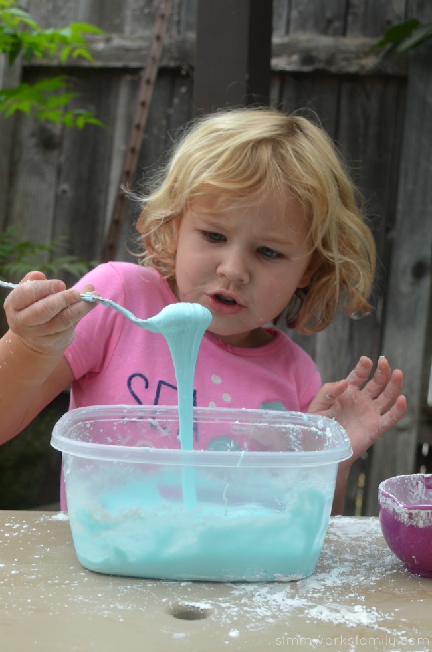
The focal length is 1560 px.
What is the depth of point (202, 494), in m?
1.514
